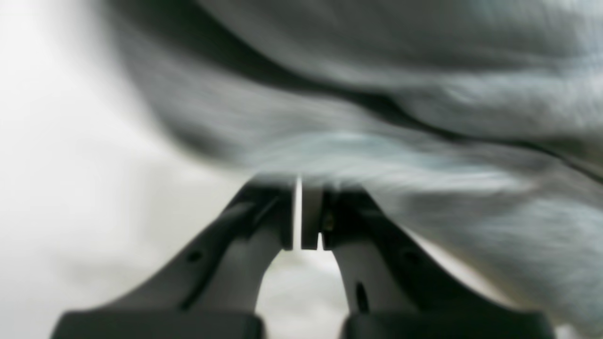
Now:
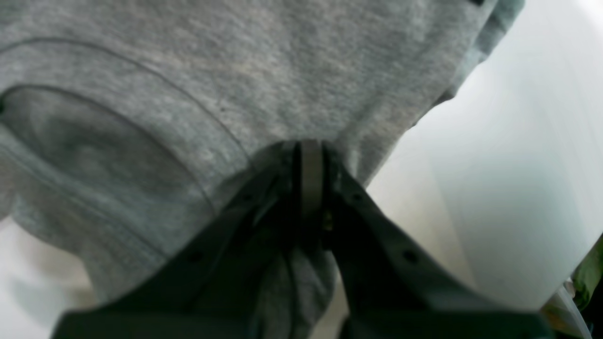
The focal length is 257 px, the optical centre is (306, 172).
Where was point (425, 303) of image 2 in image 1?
on the gripper
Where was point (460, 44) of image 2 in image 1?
out of view
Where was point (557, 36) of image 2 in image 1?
out of view
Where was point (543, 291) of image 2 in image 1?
out of view
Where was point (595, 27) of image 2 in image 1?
out of view
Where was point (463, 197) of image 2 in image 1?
out of view
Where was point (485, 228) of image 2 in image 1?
out of view
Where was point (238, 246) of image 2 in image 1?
on the gripper
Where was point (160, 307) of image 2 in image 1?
on the gripper
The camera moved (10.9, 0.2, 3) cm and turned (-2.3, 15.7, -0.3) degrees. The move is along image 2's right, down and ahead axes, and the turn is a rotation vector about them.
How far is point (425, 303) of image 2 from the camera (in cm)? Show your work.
Match in image 1: it moves with the camera, so can't triangulate
Estimated depth ≈ 5.0 cm
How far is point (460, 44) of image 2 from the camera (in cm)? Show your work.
Match in image 1: out of view, so can't triangulate
Estimated depth ≈ 11.7 cm
